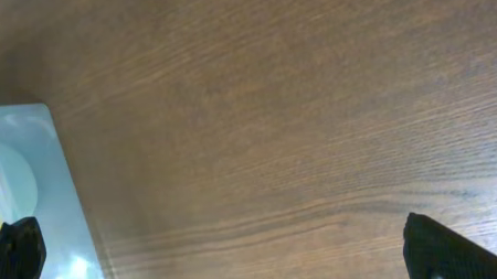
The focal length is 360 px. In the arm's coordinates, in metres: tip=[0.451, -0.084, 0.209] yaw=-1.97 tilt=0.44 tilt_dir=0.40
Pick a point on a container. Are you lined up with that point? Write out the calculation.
Container: pixel (1, 139)
Where the gripper would land: (299, 117)
Error right in the image: about -0.254 m
Error up in the image: about -0.025 m
Image right, in the arm's axes = (cos(yaw), sin(yaw)) = (cos(-1.97), sin(-1.97)) = (-0.389, -0.921)
Image up, in the arm's axes = (-sin(yaw), cos(yaw)) = (0.921, -0.389)
Move = error right * image right + error up * image up = -0.254 * (-0.389, -0.921) + (-0.025) * (0.921, -0.389) = (0.076, 0.244) m
Target = tip + move = (0.451, -0.084) + (0.076, 0.244) = (0.527, 0.160) m
Distance to move = sqrt(0.076^2 + 0.244^2) = 0.256 m
Lined up (within 0.02 m)? 0.256 >= 0.02, so no
